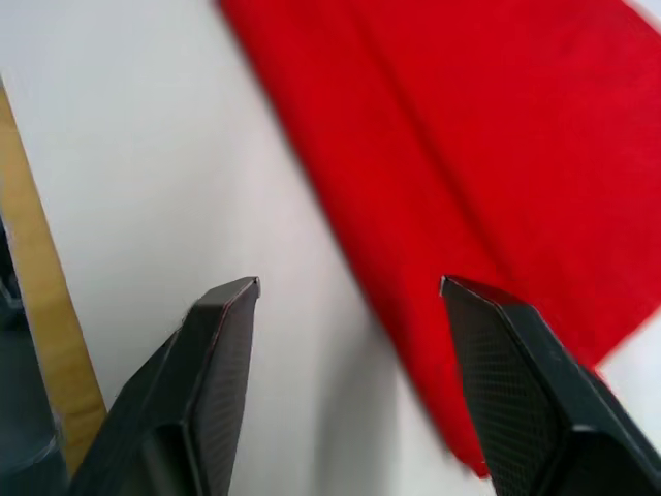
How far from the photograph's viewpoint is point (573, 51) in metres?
0.187

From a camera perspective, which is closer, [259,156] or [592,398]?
[592,398]

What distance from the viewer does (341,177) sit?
13.2 cm

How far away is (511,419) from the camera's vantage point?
0.217ft

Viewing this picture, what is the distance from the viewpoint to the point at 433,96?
0.154 metres

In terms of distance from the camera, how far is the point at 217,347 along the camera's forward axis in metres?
0.067

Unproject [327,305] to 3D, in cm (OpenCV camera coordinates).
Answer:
(-0.1, 1.7, 11.2)

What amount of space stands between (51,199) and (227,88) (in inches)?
2.47

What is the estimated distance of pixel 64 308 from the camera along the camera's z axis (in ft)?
0.312

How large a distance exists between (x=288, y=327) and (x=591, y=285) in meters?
0.101

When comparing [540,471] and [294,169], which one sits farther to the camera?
[294,169]

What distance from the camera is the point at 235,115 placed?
13.0 cm

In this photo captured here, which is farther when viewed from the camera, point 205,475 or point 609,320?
point 609,320

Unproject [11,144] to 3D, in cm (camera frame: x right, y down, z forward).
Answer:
(-8.6, -2.7, 10.8)

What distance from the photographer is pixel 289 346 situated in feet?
0.343

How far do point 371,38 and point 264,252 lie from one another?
9.7 cm

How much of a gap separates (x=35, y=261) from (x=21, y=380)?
28 millimetres

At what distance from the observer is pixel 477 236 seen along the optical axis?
0.436 ft

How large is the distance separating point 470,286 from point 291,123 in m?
0.082

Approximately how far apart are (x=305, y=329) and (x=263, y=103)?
0.078 metres

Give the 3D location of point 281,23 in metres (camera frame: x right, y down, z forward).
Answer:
(-0.018, -0.081, 0.147)

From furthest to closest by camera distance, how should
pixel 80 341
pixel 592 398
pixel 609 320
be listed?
pixel 609 320 > pixel 80 341 > pixel 592 398

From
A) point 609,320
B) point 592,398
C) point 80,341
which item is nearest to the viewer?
point 592,398
